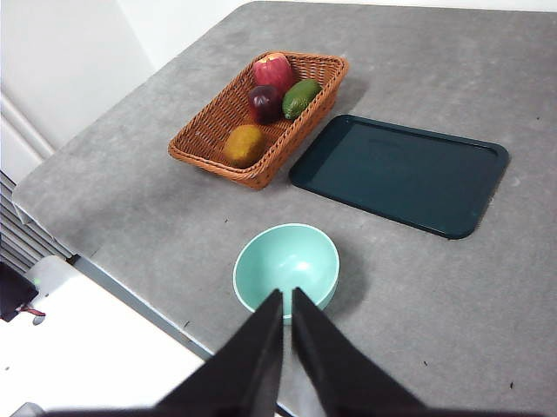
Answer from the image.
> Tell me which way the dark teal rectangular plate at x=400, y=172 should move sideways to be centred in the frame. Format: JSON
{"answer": "left"}
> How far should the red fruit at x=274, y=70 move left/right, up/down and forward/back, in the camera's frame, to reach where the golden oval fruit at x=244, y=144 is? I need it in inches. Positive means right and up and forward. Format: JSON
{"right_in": -1.6, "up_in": -5.5, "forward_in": -3.7}
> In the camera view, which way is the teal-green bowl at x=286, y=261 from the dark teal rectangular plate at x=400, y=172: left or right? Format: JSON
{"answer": "left"}
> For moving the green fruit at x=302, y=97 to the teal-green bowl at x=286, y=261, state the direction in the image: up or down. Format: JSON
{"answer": "down"}
